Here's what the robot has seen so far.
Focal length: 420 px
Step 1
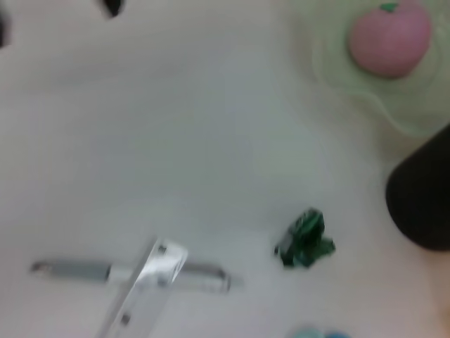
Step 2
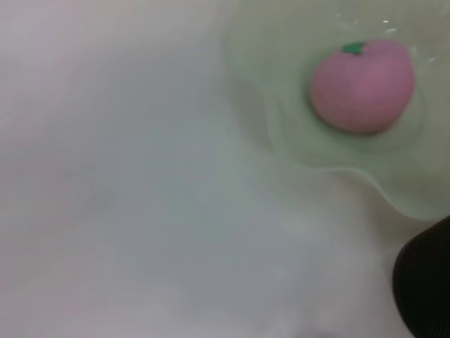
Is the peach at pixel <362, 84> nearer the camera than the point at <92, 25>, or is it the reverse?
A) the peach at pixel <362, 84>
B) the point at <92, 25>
A

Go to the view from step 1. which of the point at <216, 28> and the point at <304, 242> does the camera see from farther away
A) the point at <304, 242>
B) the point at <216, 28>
B

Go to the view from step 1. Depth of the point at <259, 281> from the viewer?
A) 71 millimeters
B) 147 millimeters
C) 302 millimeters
C

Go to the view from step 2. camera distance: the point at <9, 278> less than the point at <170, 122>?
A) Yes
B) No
A

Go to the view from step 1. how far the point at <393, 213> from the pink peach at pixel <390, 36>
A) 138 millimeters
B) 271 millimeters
A

